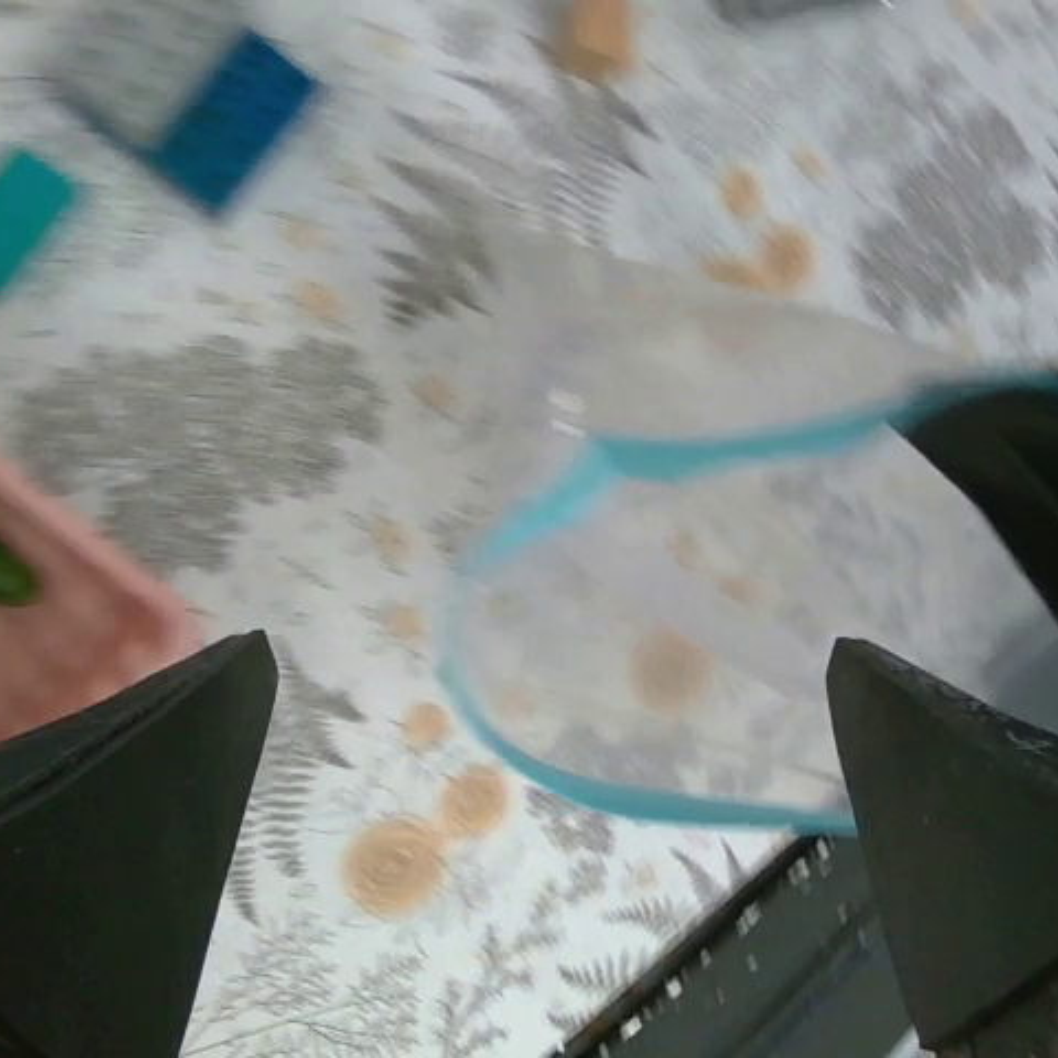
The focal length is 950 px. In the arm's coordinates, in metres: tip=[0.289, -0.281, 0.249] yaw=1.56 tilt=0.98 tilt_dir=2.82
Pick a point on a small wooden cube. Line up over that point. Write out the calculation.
Small wooden cube: at (598, 45)
Spot straight below the gripper: (296, 608)
Offset right in the picture ≈ 0.113 m
Offset up in the picture ≈ 0.234 m
Picture right, in the arm's axes = (cos(yaw), sin(yaw)) = (cos(1.56), sin(1.56)) = (0.011, 1.000)
Picture up, in the arm's axes = (-sin(yaw), cos(yaw)) = (-1.000, 0.011)
Move = offset right × picture right + offset up × picture up = 0.113 × (0.011, 1.000) + 0.234 × (-1.000, 0.011) = (-0.233, 0.116) m
Target = tip + move = (0.289, -0.281) + (-0.233, 0.116) = (0.056, -0.165) m
Distance to move = √((-0.233)² + 0.116²) = 0.260 m
Lined up before the move (within 0.02 m)? 0.260 ≥ 0.02, so no
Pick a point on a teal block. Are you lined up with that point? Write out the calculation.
Teal block: at (1, 230)
Spot straight below the gripper: (296, 608)
Offset right in the picture ≈ -0.101 m
Offset up in the picture ≈ 0.128 m
Picture right, in the arm's axes = (cos(yaw), sin(yaw)) = (cos(1.56), sin(1.56)) = (0.011, 1.000)
Picture up, in the arm's axes = (-sin(yaw), cos(yaw)) = (-1.000, 0.011)
Move = offset right × picture right + offset up × picture up = -0.101 × (0.011, 1.000) + 0.128 × (-1.000, 0.011) = (-0.129, -0.100) m
Target = tip + move = (0.289, -0.281) + (-0.129, -0.100) = (0.160, -0.381) m
Distance to move = √((-0.129)² + (-0.100)²) = 0.163 m
Lined up (within 0.02 m)? 0.163 ≥ 0.02, so no
